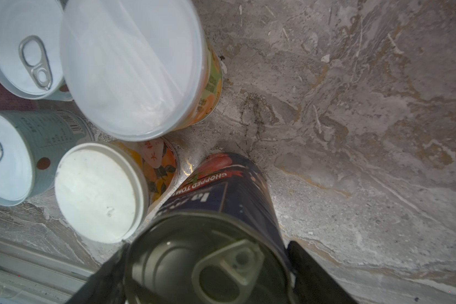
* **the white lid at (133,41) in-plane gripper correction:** Left by 3.2 cm / up by 9.0 cm
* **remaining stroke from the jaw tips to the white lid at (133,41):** 3.4 cm
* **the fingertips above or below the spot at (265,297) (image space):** Above
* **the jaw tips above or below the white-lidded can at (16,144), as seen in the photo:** Below
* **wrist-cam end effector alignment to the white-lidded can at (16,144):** Left by 14.6 cm / up by 2.5 cm
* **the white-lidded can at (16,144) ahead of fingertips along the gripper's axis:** 6.8 cm
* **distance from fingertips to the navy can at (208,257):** 2.4 cm
